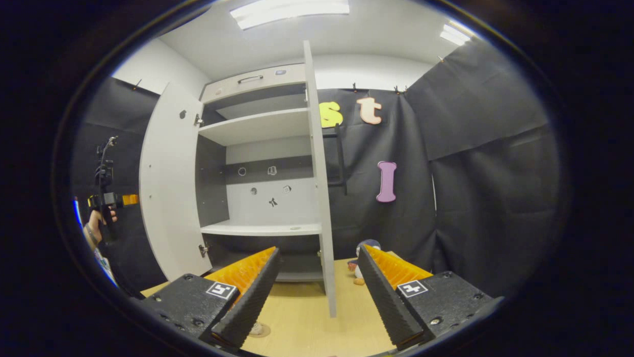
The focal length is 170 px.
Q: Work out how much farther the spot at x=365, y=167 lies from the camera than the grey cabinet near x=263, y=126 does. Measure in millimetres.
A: 427
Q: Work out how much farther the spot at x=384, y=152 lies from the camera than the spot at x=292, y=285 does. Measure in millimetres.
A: 487
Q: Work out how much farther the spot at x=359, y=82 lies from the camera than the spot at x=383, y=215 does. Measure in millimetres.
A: 160
